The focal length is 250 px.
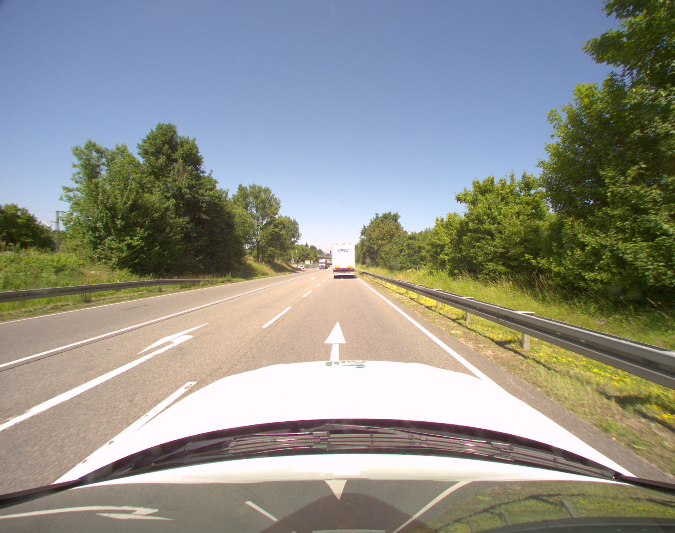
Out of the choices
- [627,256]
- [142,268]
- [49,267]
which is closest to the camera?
[627,256]

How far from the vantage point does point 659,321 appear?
4.83 m

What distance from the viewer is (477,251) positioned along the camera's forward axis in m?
11.3

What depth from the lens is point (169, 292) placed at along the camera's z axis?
1434cm

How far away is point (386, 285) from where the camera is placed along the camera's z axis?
59.0ft

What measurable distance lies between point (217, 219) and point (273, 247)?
27303 mm

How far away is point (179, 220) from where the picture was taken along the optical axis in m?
21.3

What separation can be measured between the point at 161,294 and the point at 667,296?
1841cm

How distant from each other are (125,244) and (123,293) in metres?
4.25

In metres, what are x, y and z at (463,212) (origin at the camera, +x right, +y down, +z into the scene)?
(7.18, -3.05, 14.93)

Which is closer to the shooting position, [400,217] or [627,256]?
[627,256]

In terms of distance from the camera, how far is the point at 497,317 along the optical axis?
4.64 meters

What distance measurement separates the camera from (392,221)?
55.8m

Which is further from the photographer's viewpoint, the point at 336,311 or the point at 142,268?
the point at 142,268

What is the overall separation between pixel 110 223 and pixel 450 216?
23062mm

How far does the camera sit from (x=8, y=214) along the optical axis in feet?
136

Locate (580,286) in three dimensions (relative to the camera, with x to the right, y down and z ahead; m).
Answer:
(6.20, 0.55, 6.58)

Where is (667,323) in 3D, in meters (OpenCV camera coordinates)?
(5.94, 1.05, 4.62)

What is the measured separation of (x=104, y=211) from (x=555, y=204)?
885 inches

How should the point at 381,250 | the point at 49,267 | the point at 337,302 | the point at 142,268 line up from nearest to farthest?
the point at 337,302 → the point at 49,267 → the point at 142,268 → the point at 381,250

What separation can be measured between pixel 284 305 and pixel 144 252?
45.9 ft

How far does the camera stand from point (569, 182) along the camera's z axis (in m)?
6.98

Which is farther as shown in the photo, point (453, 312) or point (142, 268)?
point (142, 268)
